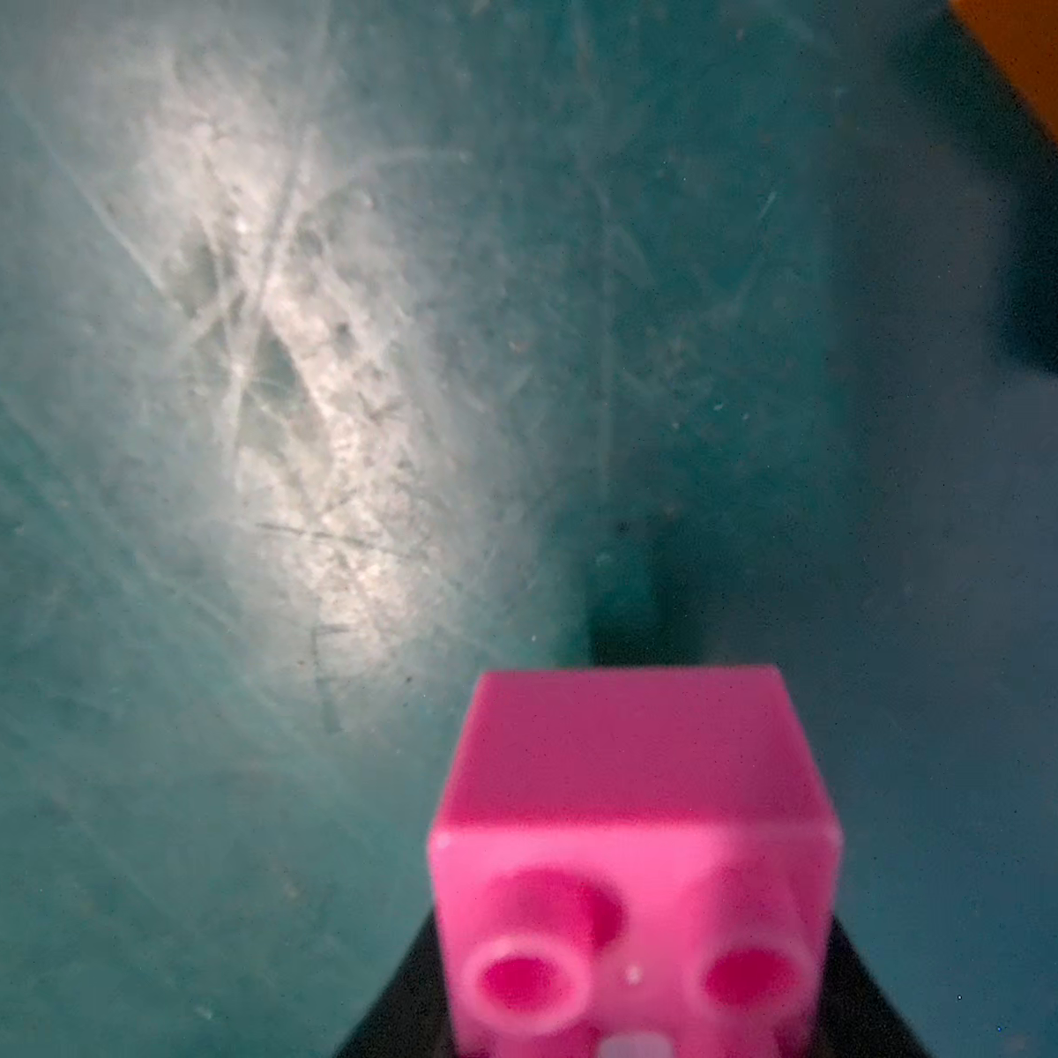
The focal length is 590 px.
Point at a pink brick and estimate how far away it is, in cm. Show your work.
Position in the image: (637, 828)
Endpoints: (429, 862), (838, 862)
Apparent size = 838 − 429 = 409 px
True size ≈ 4.2 cm
Distance from the camera = focal length × true size / apparent size = 590 × 4.2 / 409 = 6.1 cm
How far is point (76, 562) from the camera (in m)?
0.087
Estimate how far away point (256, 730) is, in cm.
10.0
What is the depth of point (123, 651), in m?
0.093
